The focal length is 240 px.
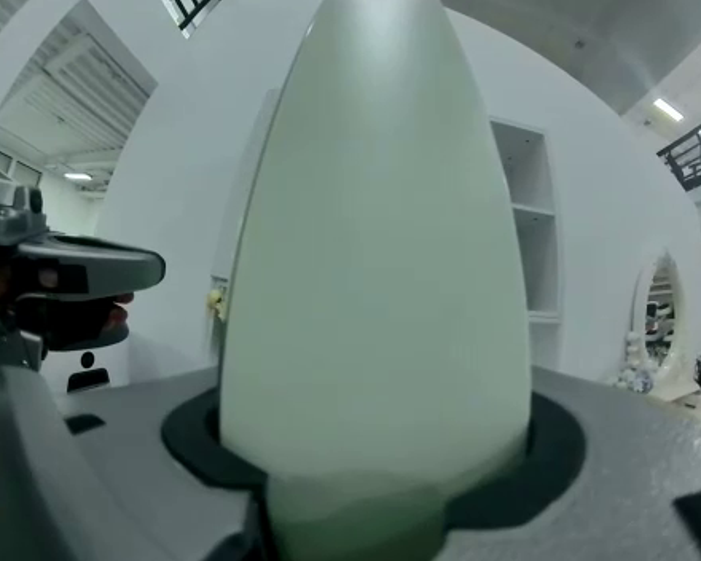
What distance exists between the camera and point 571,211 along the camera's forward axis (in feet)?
2.59

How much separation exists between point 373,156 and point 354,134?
0.01 meters

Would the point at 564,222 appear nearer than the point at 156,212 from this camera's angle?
Yes

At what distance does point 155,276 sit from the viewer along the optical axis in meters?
0.16

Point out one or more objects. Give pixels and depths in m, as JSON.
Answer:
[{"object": "box", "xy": [378, 263], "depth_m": 0.056}]

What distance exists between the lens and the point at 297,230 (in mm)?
58

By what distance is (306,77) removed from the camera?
2.67 inches

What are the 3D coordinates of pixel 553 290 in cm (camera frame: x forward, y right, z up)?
(57.4, 58.7, -5.3)

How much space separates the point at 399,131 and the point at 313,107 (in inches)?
1.16

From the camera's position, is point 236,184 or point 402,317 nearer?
point 402,317

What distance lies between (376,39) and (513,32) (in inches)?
169.23

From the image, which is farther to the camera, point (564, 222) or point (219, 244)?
point (564, 222)

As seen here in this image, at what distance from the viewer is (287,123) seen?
0.06m

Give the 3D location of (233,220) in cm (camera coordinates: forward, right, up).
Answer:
(63.0, -33.3, 16.0)

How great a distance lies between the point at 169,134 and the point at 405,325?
1.54 metres

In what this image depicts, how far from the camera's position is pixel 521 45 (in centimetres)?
84.2

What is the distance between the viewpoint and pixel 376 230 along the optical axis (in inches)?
2.27

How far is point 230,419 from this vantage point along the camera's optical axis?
5.1 centimetres
